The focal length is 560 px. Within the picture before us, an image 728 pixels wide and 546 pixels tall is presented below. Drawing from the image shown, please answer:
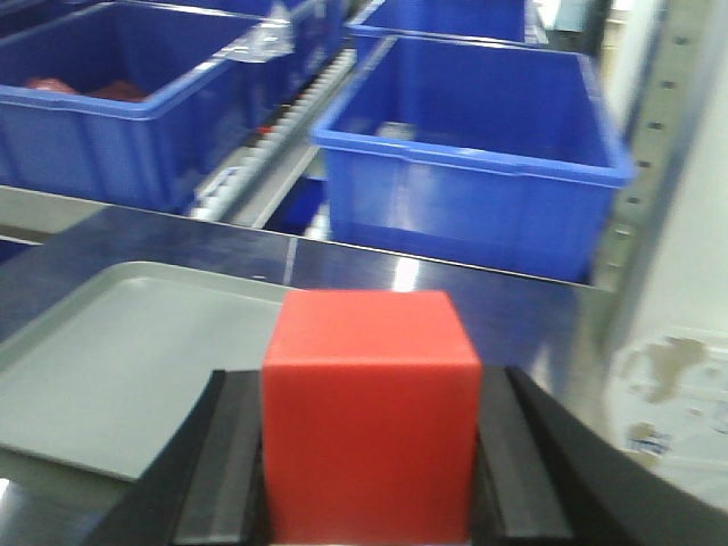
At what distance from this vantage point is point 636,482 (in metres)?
0.072

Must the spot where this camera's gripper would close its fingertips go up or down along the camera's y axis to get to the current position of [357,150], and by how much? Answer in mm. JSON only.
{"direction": "up", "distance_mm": 148}

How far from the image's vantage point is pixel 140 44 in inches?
43.94

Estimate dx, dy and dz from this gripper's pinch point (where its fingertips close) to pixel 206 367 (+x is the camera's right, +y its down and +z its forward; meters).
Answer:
(-0.131, 0.066, 0.352)

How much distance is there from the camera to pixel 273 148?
1.010 meters

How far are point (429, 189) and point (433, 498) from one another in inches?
23.30

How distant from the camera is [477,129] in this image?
1.071 metres

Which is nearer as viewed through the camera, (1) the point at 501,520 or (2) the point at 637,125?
(1) the point at 501,520

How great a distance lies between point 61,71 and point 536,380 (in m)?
0.923

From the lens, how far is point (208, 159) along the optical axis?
0.877m

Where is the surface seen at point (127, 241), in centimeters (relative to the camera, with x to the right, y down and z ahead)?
(-27.2, -1.3, 65.8)

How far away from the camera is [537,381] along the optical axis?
49.8cm

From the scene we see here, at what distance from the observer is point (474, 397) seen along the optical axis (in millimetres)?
83

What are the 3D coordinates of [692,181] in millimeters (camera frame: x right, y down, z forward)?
(474, -103, 817)

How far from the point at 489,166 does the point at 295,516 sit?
1.878 ft

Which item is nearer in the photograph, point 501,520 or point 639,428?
point 501,520

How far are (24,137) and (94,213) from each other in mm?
138

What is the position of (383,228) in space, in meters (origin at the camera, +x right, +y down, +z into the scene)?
(0.027, -0.032, 0.712)

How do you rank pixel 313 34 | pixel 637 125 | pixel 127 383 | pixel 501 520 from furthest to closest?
pixel 313 34 > pixel 637 125 > pixel 127 383 > pixel 501 520

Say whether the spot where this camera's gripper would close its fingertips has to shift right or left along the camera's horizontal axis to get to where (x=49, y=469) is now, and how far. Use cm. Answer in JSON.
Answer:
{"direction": "left", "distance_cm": 20.9}

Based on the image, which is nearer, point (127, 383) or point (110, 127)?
point (127, 383)

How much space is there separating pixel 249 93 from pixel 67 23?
330 mm

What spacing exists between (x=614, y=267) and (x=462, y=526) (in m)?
0.796

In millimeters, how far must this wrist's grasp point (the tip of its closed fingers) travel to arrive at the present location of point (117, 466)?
329

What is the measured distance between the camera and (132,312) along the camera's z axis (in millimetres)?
529

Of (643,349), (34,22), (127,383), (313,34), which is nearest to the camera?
(127,383)

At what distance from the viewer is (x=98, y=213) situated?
2.352 feet
